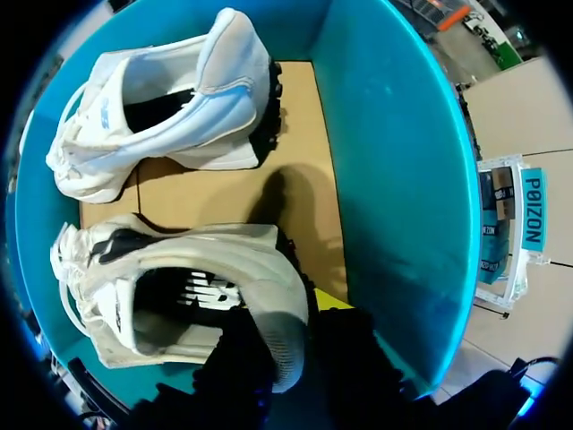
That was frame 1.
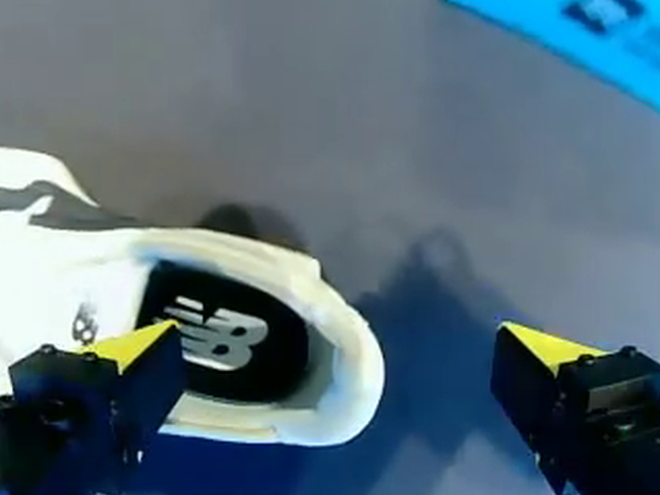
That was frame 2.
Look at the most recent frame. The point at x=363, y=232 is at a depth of 0.25 m.
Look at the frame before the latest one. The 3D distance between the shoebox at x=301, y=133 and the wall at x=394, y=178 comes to 0.11 m.
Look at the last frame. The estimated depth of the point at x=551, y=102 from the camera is 0.30 m.
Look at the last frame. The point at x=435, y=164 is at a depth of 0.27 m.
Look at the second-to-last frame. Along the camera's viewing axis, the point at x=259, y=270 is 0.08 m out.
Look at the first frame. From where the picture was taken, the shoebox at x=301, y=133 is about 0.17 m away.
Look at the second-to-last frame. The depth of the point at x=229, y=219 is 0.16 m.
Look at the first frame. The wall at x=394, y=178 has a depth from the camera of 0.09 m.
